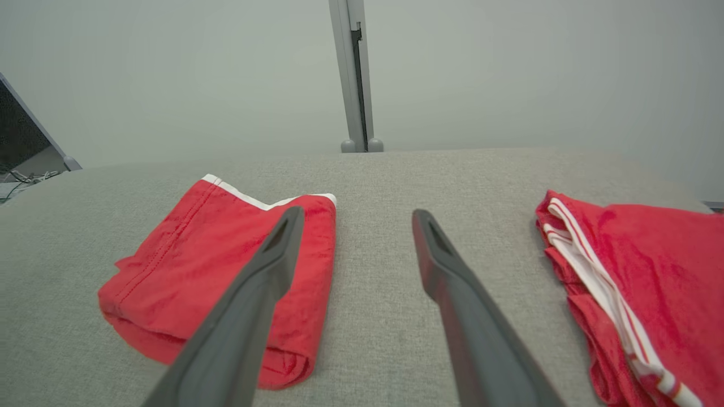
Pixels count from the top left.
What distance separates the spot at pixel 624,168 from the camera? 33.3 cm
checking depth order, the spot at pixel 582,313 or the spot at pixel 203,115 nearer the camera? The spot at pixel 582,313
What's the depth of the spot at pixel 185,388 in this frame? 4.8 cm
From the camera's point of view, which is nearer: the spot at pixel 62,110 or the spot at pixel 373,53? The spot at pixel 373,53
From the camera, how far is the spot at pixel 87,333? 22.2 cm
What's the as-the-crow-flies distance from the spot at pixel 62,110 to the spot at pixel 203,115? 47.1 cm
